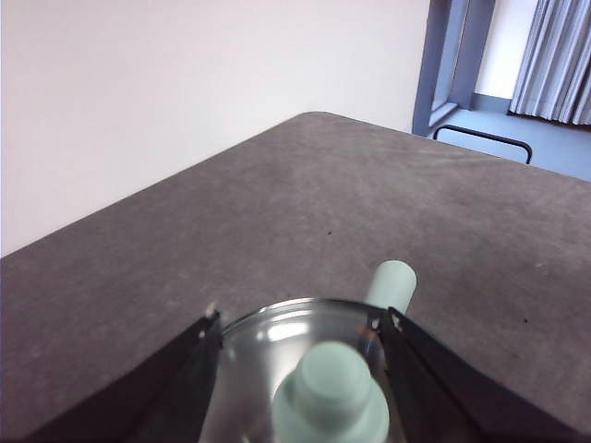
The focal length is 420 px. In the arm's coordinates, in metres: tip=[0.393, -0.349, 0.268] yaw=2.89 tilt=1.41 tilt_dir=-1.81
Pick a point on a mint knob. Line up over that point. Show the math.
Mint knob: pixel (330, 401)
Spot straight below the gripper: (309, 422)
Offset right in the image ≈ 0.008 m
Offset up in the image ≈ 0.003 m
Image right, in the arm's axes = (cos(yaw), sin(yaw)) = (cos(2.89), sin(2.89)) = (-0.969, 0.249)
Image up, in the arm's axes = (-sin(yaw), cos(yaw)) = (-0.249, -0.969)
Move = offset right × image right + offset up × image up = 0.008 × (-0.969, 0.249) + 0.003 × (-0.249, -0.969) = (-0.008, -0.001) m
Goal = tip + move = (0.393, -0.349) + (-0.008, -0.001) = (0.385, -0.350) m
Length of the move = √((-0.008)² + (-0.001)²) = 0.008 m
Already lined up (within 0.02 m)? 0.008 < 0.02, so yes
